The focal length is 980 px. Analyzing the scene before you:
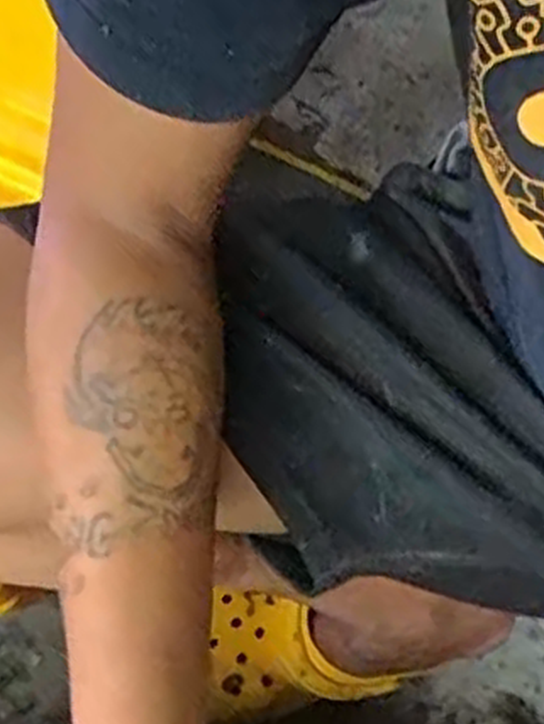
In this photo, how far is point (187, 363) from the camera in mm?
358

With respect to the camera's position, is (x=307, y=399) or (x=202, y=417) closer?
(x=202, y=417)

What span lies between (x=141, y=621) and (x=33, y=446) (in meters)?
0.116

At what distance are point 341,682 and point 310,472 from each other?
26.2 cm

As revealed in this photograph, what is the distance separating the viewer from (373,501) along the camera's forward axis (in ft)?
1.433

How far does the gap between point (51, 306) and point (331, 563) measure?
17.1 cm

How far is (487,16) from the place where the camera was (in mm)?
261

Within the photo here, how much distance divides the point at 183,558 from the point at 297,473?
0.365 feet

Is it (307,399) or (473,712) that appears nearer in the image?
(307,399)

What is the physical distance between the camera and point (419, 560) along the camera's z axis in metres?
0.444

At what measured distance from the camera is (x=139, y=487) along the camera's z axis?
13.15 inches

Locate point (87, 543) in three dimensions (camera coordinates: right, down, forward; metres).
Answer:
(-0.062, 0.061, 0.326)

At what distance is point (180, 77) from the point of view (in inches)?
12.32

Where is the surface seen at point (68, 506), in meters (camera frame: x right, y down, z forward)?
(-0.070, 0.050, 0.333)

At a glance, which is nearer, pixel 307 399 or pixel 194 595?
pixel 194 595

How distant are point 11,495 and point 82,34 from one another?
0.190 meters

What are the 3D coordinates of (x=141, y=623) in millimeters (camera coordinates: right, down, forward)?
(-43, 85, 314)

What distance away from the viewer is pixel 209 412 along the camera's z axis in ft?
1.189

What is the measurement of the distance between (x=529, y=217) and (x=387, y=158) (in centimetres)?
65.3

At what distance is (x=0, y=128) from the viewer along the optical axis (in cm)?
68.8

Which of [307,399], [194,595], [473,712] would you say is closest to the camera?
[194,595]

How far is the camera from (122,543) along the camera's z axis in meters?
0.325

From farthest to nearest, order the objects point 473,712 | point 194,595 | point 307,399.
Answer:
point 473,712, point 307,399, point 194,595
